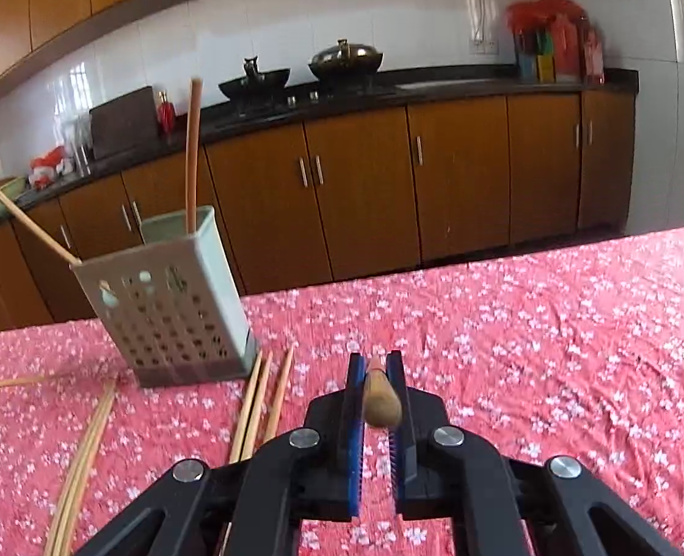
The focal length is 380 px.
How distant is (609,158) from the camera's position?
1.392 meters

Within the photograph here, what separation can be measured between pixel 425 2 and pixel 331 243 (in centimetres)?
135.8

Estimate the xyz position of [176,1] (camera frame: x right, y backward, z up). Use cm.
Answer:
(-87.5, -138.2, 136.7)

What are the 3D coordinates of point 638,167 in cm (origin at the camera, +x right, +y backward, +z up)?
(146.0, -138.6, 55.1)

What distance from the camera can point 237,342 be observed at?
1.049ft

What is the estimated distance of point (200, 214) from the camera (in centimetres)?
30.4

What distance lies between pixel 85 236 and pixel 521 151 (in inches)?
75.87

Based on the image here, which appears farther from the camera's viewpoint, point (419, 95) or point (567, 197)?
point (567, 197)

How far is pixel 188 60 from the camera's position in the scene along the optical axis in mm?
1594

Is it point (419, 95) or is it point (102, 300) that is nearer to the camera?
point (102, 300)

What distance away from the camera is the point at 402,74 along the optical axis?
1.716 meters

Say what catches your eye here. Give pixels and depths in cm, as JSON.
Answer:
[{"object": "perforated holder", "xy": [168, 294], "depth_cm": 28.3}, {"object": "red tablecloth", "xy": [591, 362], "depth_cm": 26.5}]

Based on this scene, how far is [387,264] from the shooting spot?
1.609 meters

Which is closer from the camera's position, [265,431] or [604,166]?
[265,431]

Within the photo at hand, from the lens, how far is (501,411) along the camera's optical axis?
25.0cm

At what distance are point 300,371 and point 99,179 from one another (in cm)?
145.4

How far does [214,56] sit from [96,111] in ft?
2.394

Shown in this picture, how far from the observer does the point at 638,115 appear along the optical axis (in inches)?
50.21
